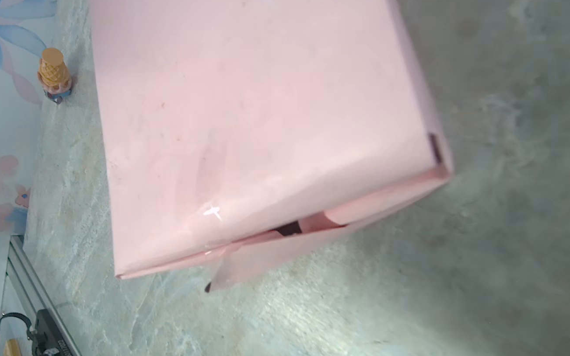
Query: Find the distance between point (417, 107) and the camera. Round it.
Result: 3 inches
Query: In this picture, how far from the camera is point (556, 294)? Round it.
Result: 4 inches
Query: What depth does the camera see point (112, 158) at? Round it.
Result: 6 inches
Query: Give me the depth of point (197, 177). Round it.
Result: 4 inches
Query: Find out if point (5, 247) is farther than 8 inches from the camera
Write 1 for yes and 0 for no.
Result: 1
Query: Which one is more in the foreground, point (170, 126) or point (260, 92)?
Result: point (260, 92)
Query: How much distance lies between point (197, 177) and point (5, 247), point to point? Round it.
Result: 25 inches
